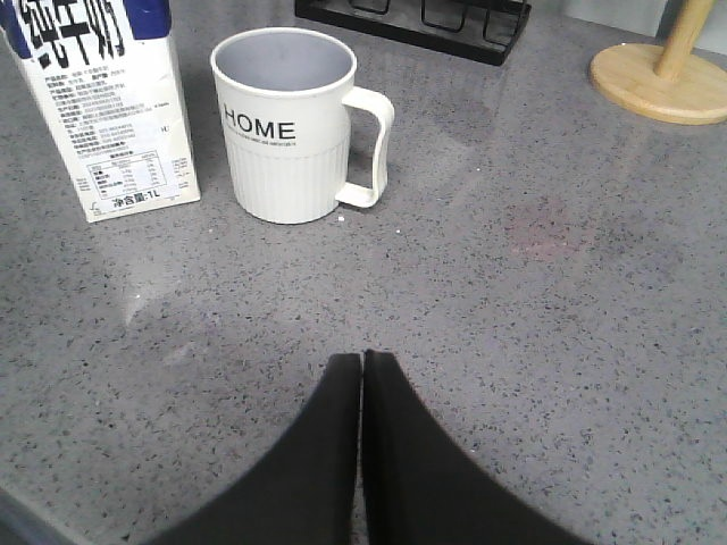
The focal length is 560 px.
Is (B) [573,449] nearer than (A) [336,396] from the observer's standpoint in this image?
No

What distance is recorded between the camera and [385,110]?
1.084ft

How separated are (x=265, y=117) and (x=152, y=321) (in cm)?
12.7

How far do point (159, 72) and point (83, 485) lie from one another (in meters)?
0.211

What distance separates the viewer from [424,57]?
531 mm

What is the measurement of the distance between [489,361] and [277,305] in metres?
0.120

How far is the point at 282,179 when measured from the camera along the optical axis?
0.337 meters

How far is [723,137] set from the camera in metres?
0.475

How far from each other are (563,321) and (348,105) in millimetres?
176

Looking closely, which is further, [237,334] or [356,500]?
[237,334]

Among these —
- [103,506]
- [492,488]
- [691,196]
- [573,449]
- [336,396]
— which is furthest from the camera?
[691,196]

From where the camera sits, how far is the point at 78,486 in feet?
0.798

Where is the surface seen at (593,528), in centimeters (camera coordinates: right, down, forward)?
(10.0, 11.5, 24.2)

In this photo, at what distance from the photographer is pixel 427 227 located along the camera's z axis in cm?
37.0

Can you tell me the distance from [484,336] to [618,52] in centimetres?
39.4

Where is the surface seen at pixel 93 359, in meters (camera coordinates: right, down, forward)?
(-0.135, 0.051, 0.286)

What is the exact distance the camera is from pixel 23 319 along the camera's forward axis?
0.981 feet

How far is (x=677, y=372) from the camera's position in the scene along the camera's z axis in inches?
11.91

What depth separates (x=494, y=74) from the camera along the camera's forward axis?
52.4 centimetres

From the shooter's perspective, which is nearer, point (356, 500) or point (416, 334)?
point (356, 500)

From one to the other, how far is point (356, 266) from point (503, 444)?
133mm

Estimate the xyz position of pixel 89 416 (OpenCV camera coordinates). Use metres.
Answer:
(-0.127, 0.074, 0.265)

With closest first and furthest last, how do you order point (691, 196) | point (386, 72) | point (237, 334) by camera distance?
point (237, 334) < point (691, 196) < point (386, 72)
